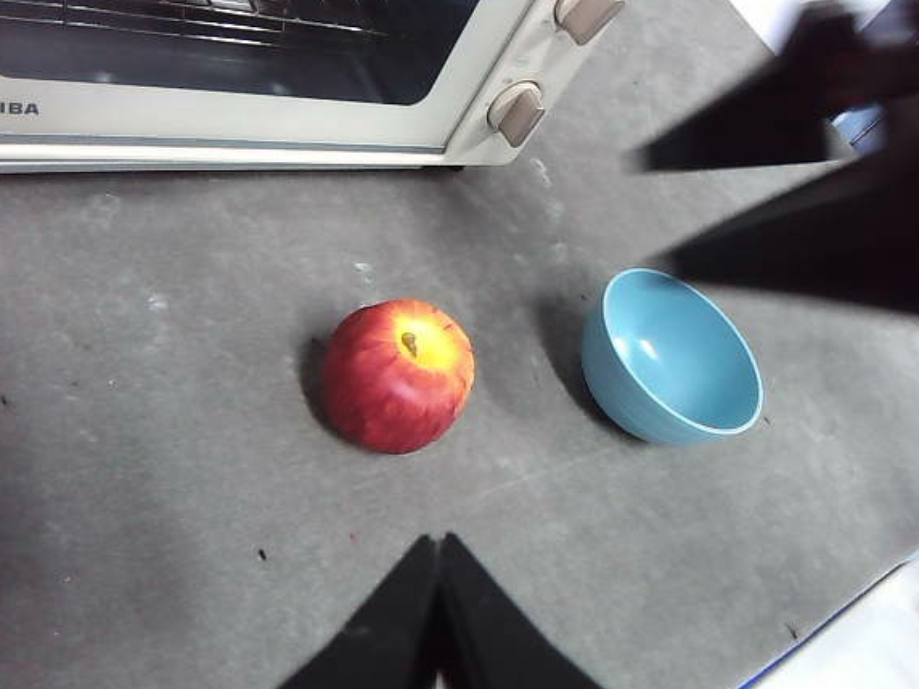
* **the bowl camera depth:** 50.6 centimeters
* **the apple - width:** 7.6 centimeters
* **the apple observed depth:** 33.5 centimeters
* **Euclidean distance the apple at (396, 378) to the bowl at (672, 354):** 25.0 centimeters
